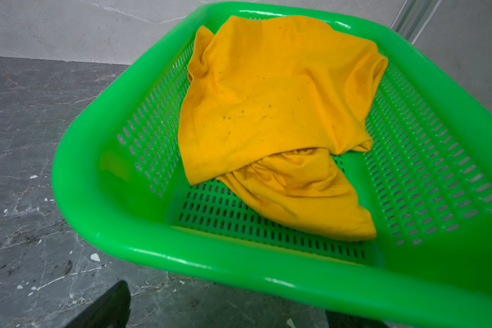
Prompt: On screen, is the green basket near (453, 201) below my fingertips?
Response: no

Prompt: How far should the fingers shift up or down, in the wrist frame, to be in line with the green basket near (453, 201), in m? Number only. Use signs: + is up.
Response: 0.018

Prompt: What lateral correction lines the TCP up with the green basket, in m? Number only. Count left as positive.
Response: -0.140

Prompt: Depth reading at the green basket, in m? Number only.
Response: 0.126

